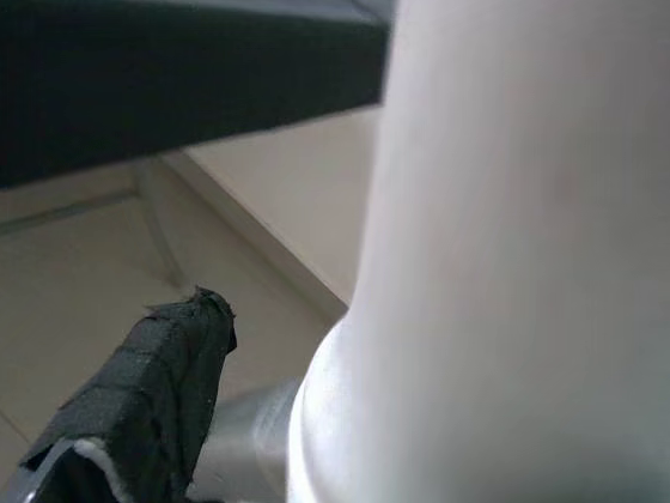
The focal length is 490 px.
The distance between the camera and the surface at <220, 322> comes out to 95 mm.
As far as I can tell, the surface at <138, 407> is 65 mm from the camera.
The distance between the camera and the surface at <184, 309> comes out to 88 mm.
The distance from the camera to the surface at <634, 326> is 71 mm.
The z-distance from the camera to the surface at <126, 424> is 62 mm.
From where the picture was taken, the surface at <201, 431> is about 85 mm away.
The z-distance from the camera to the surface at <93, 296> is 881 mm.
